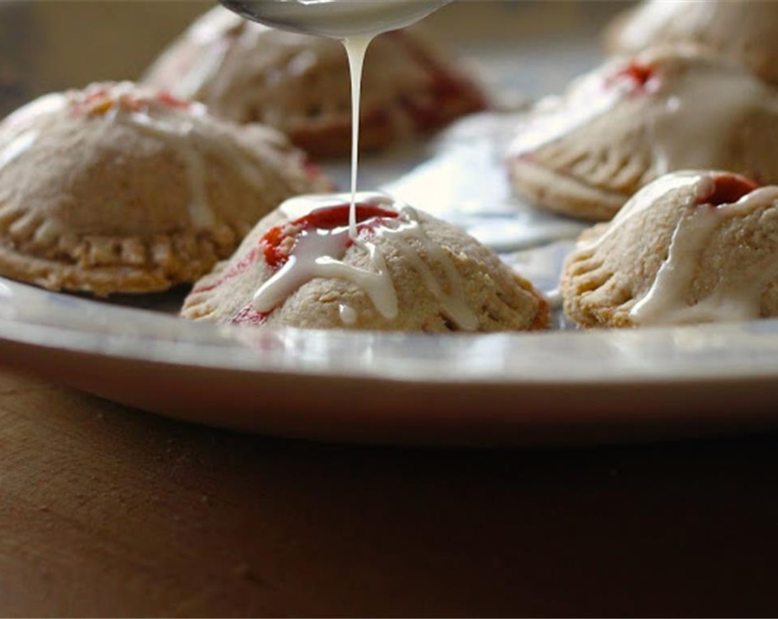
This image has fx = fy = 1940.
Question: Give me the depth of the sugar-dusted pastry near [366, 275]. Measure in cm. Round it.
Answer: 41 cm.

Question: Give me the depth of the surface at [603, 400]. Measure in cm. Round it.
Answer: 35 cm.

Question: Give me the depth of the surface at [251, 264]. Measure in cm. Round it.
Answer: 43 cm.

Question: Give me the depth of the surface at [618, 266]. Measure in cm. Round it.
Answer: 44 cm.

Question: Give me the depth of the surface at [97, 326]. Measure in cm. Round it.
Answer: 36 cm.

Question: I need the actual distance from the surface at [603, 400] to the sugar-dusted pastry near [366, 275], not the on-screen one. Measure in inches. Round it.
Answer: 3 in.

